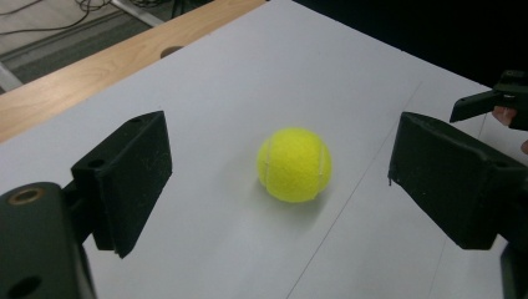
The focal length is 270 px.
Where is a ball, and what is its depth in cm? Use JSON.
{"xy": [294, 165], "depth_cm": 21.3}
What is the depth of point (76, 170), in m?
0.066
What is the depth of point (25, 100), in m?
0.322
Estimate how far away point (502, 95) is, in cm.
26.2
